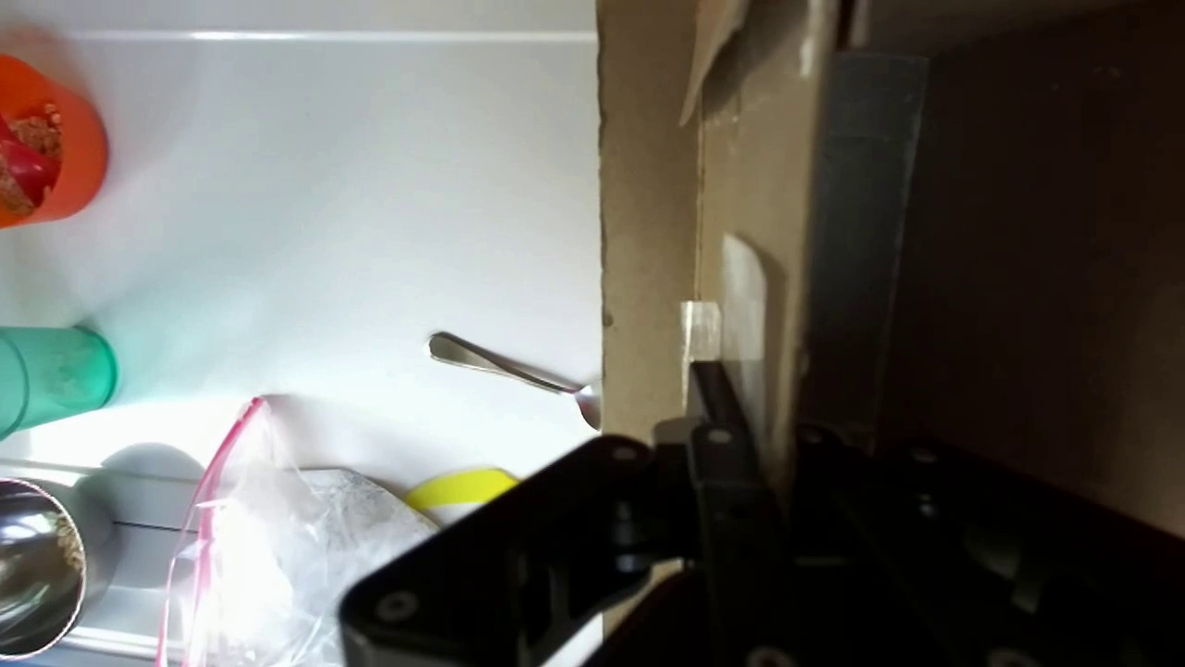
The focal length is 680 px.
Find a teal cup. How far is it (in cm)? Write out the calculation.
Position in the image: (60, 375)
Edge pixels: (58, 327), (59, 419)
Size in the image = sqrt((59 - 58)^2 + (419 - 327)^2) = 92 px
True size ≈ 6.5 cm
Depth = focal length * true size / size in the image = 680 * 6.5 / 92 = 48.0 cm
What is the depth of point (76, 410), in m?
0.492
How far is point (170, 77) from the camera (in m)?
0.492
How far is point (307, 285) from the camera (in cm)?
48.9
